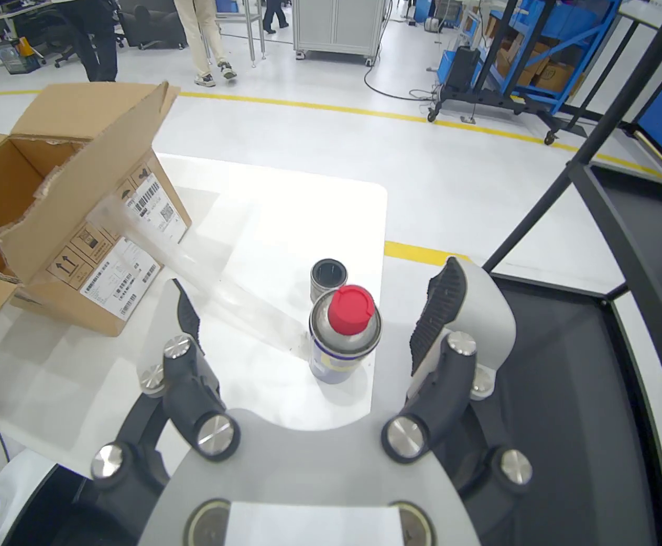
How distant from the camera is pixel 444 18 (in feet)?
11.53

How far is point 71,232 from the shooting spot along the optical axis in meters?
0.25

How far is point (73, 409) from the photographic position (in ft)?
0.98

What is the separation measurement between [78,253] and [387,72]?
3.25 meters

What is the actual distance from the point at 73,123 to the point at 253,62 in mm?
3076

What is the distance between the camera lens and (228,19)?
2.51 meters

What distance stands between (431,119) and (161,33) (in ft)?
11.61

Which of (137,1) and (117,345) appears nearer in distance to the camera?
(117,345)

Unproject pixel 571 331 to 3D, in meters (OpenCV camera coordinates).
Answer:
(0.604, 0.150, 0.609)

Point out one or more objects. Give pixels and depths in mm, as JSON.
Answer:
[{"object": "open cardboard box", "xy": [73, 207], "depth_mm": 228}, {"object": "white worktop", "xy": [267, 217], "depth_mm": 485}, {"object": "spray can", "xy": [345, 332], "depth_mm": 199}, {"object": "small metal cylinder", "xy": [328, 275], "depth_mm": 358}]

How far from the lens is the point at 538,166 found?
1692mm

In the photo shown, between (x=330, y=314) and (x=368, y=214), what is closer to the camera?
(x=330, y=314)

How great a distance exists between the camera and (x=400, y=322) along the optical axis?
1.04 m

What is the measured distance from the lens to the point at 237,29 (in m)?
3.22

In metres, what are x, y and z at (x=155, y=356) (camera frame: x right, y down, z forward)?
(-0.060, 0.029, 0.083)

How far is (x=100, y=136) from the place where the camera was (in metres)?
0.21

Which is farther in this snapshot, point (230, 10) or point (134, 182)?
point (230, 10)

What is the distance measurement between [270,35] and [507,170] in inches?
143.73
